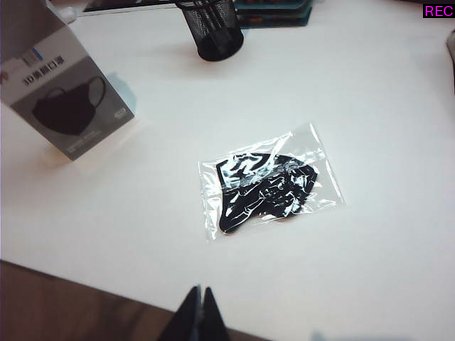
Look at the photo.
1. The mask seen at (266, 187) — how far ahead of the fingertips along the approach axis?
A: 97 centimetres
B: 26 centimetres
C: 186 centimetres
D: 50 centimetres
B: 26 centimetres
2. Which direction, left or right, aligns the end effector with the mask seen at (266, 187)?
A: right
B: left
A: right
